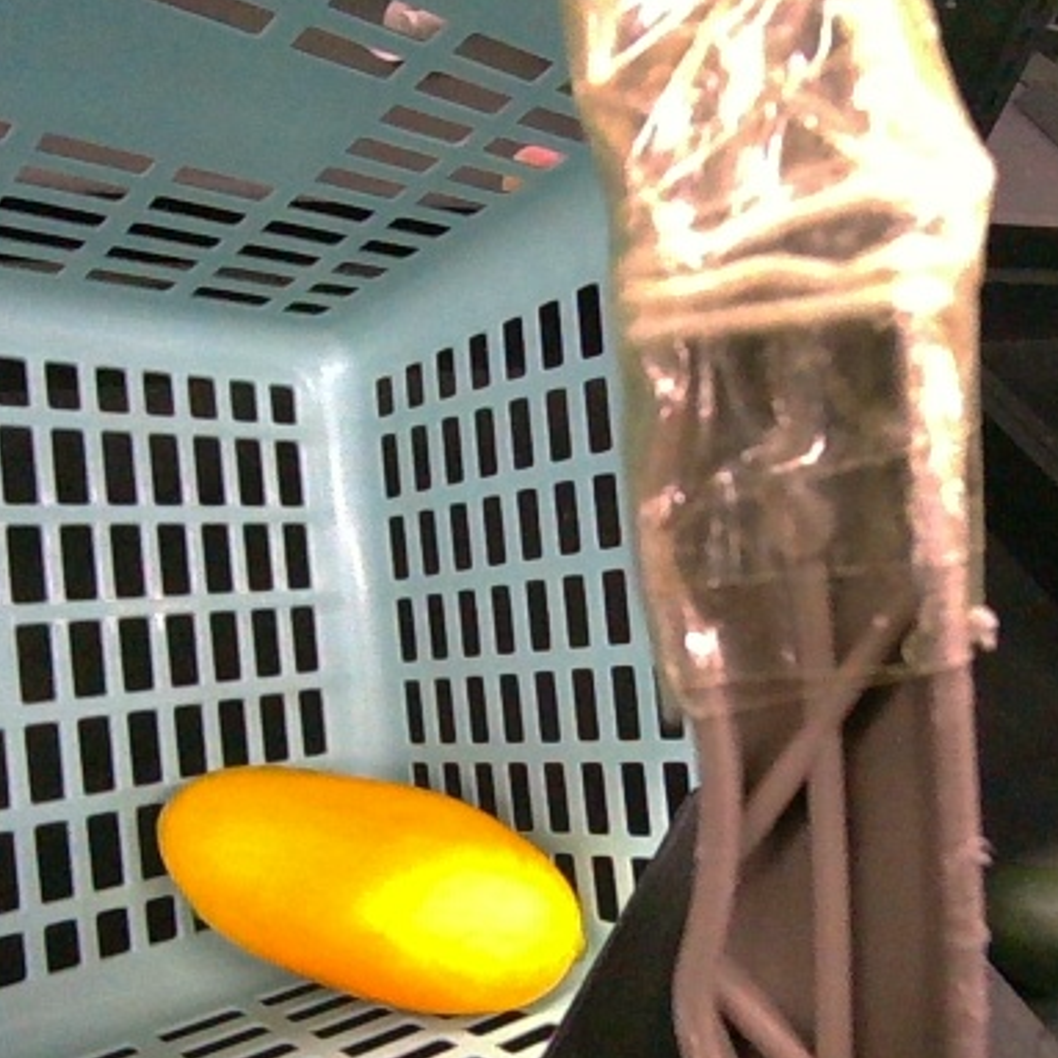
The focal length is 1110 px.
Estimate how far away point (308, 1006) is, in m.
0.292
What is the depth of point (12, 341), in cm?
28.7
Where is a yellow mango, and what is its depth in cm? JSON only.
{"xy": [388, 890], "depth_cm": 27.4}
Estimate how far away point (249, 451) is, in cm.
33.0
